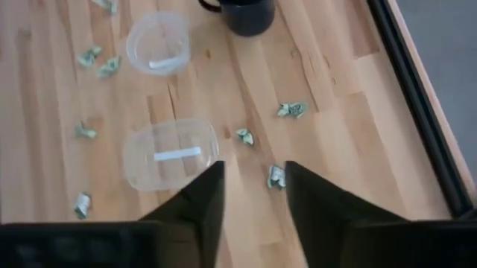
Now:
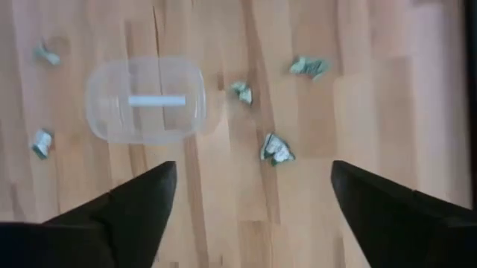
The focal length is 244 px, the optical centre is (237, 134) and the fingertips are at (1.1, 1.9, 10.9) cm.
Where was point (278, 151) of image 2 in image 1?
[281, 178]
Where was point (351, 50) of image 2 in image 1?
[320, 93]
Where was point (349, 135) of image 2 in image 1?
[334, 156]
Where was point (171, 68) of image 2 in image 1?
[187, 127]
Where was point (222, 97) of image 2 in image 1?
[230, 143]
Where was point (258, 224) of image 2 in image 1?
[275, 245]
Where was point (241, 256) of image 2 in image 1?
out of view
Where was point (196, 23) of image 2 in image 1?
[202, 91]
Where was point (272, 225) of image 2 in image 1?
[288, 243]
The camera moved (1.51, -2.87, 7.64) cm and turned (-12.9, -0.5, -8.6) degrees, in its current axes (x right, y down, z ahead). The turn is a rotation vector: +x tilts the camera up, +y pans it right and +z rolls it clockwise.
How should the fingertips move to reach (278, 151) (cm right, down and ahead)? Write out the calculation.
In image 1: (281, 178)
Lens distortion: small
Corrected for the turn = (281, 178) rotated by (12.9, 0.5, 8.6) degrees = (280, 129)
Disparity in y = 129 − 151 = -22 px
Pixels from centre = 129 − 134 = -5 px
Depth = (focal length × move down − pixels from centre × move ahead) ÷ disparity = (244 × (-2.87) − (-5) × 7.64) ÷ (-22) = (-700.28 − (-38.2)) ÷ (-22) = -662.08 ÷ (-22) = 30.1 cm
Right of the camera = (x − centre x) × depth ÷ focal length = (278 − 237) × 30.1 ÷ 244 = 5.1 cm
Down from the camera = (y − centre y) × depth ÷ focal length = (151 − 134) × 30.1 ÷ 244 = 2.1 cm
From the fingertips = (right, down, depth) − fingertips = (5.1, 2.1, 30.1) − (1.1, 1.9, 10.9) = (4.0, 0.2, 19.2) cm
If I closed now, would that point be between the fingertips? no
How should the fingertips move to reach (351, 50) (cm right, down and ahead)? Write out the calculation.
In image 1: (320, 93)
Lens distortion: small
Corrected for the turn = (320, 93) rotated by (12.9, 0.5, 8.6) degrees = (337, 48)
Disparity in x = 337 − 351 = -14 px
Pixels from centre = 337 − 237 = 100 px
Depth = (focal length × move right − pixels from centre × move ahead) ÷ disparity = (244 × 1.51 − 100 × 7.64) ÷ (-14) = (368.44 − 764) ÷ (-14) = -395.56 ÷ (-14) = 28.3 cm
Right of the camera ≈ 13.4 cm
Down from the camera ≈ -9.9 cm
From the fingertips = (right, down, depth) − fingertips = (13.4, -9.9, 28.3) − (1.1, 1.9, 10.9) = (12.3, -11.8, 17.4) cm
If I closed now, would that point be between the fingertips? no
